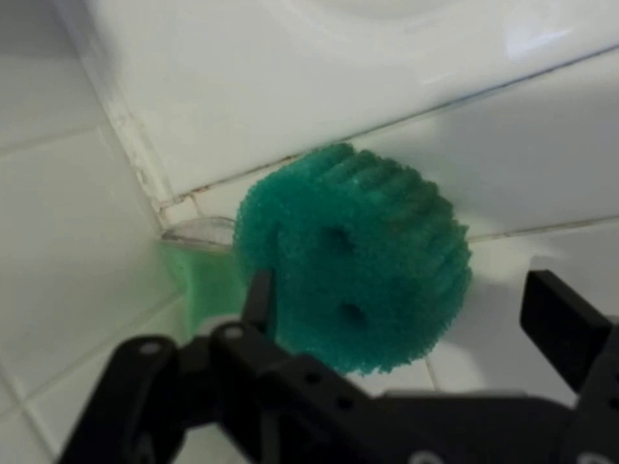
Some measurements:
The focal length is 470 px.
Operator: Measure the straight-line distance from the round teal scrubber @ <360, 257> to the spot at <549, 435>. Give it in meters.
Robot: 0.099 meters or so.
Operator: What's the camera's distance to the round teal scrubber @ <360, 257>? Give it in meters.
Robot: The camera is 0.176 meters from the round teal scrubber @ <360, 257>.
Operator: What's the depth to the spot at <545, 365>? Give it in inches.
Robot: Its depth is about 7.8 inches.
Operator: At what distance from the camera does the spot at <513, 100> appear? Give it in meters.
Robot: That's 0.167 meters.
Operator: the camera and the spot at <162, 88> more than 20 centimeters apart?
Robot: Yes.
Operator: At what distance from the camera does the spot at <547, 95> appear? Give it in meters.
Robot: Estimated at 0.160 meters.
